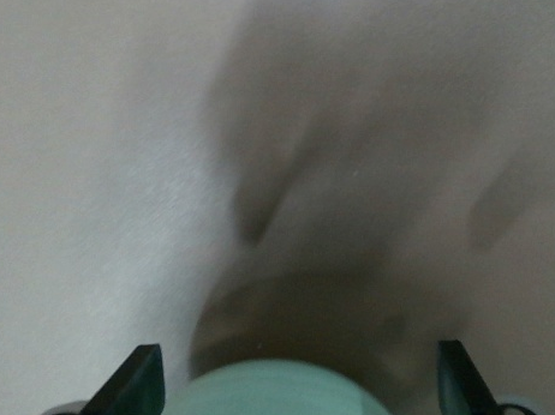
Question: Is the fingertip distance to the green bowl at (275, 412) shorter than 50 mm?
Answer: Yes.

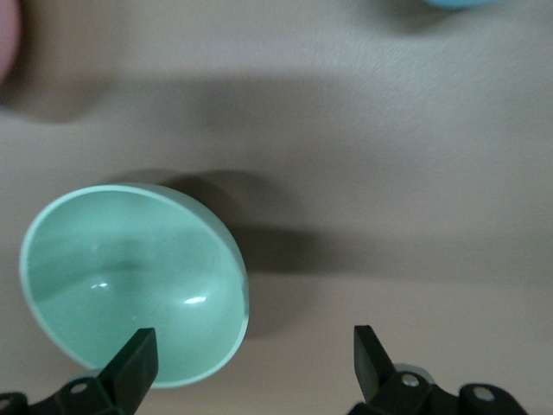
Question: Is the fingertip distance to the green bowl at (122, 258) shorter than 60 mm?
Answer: No.

